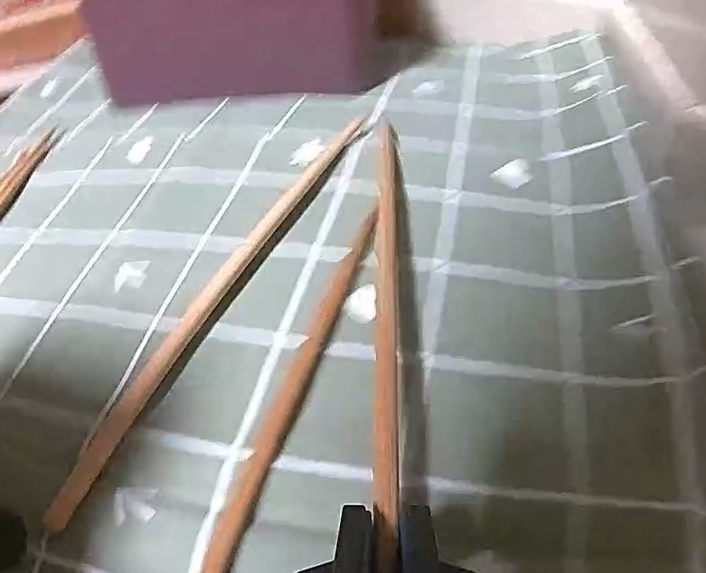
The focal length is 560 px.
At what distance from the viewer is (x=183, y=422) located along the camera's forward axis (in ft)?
0.54

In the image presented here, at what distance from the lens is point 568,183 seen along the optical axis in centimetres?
24.8

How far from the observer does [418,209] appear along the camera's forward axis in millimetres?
242

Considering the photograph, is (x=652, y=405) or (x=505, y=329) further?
(x=505, y=329)

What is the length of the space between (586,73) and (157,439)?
1.033 feet

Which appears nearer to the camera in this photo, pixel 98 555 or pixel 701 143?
pixel 98 555

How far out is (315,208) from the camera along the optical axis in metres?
0.24

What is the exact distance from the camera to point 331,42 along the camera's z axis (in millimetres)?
308

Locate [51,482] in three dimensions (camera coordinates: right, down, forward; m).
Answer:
(-0.098, 0.058, 0.150)

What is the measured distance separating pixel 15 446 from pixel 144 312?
71mm

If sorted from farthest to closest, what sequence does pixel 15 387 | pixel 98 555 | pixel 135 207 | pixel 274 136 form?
pixel 274 136
pixel 135 207
pixel 15 387
pixel 98 555

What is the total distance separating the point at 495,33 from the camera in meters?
0.39

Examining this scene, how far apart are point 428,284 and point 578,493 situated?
0.10 metres

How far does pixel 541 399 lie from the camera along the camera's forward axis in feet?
0.54

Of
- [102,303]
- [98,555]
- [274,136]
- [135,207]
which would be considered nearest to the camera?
[98,555]

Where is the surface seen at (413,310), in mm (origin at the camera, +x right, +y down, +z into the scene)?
(22, 8, 198)

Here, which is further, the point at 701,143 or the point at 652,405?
the point at 701,143

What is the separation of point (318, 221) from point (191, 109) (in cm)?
15.8

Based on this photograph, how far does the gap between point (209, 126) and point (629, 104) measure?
0.771ft

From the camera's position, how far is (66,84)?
39.2cm

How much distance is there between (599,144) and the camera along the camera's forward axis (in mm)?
257

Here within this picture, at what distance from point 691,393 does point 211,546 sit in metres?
0.15

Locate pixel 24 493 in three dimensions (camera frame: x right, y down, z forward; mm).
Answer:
(-107, 61, 147)
